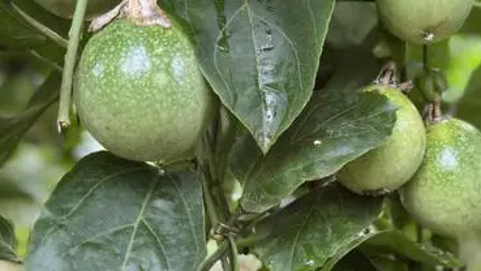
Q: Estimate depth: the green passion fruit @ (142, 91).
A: 50.8 centimetres
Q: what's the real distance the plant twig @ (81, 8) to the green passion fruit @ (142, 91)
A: 3.9 centimetres
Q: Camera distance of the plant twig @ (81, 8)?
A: 50.2 centimetres
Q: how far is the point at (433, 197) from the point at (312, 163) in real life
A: 7.6 centimetres
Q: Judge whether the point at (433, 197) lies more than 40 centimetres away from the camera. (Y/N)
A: Y
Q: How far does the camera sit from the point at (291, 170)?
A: 55.7 centimetres
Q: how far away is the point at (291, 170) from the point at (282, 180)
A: 0.6 centimetres
